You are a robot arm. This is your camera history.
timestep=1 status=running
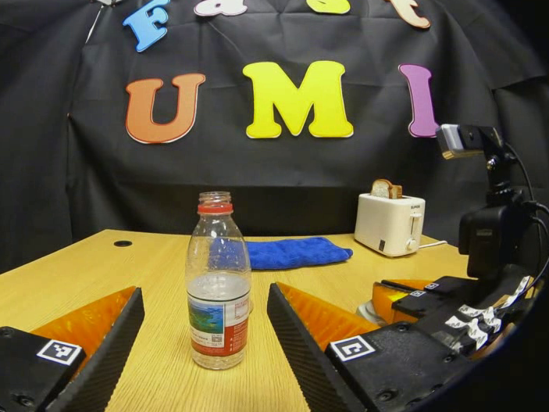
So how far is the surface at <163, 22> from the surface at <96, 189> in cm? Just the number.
80.6
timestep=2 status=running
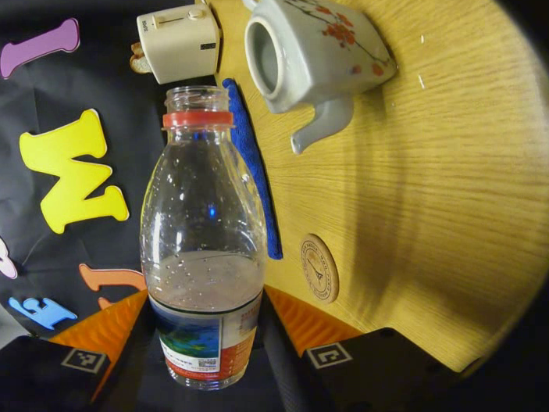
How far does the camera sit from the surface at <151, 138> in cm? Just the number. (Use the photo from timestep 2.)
52.5
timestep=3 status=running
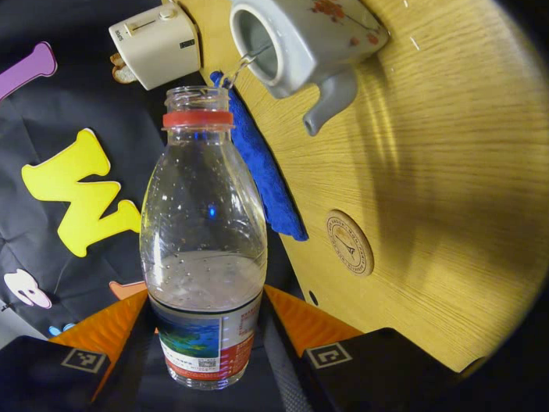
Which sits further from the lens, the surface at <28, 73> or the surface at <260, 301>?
surface at <28, 73>
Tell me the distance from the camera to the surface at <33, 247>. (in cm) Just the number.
48.6
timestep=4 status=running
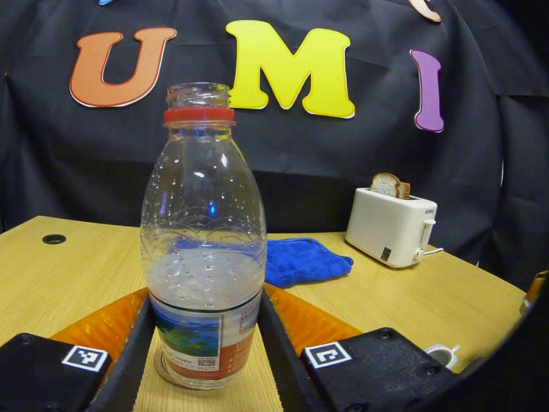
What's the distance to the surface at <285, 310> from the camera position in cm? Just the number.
11.2
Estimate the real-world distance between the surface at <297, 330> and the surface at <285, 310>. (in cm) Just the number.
1.9
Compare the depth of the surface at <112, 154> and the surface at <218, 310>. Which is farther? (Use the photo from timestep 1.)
surface at <112, 154>
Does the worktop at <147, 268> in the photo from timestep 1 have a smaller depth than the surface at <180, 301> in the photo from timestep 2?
no
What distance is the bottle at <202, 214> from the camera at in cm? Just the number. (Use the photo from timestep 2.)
8.8
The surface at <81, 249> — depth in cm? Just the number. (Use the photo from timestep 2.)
54.6
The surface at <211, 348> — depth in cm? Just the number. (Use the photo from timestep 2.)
9.8
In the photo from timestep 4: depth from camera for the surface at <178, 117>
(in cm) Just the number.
8.3
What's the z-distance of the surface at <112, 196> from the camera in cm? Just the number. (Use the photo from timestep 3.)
52.8
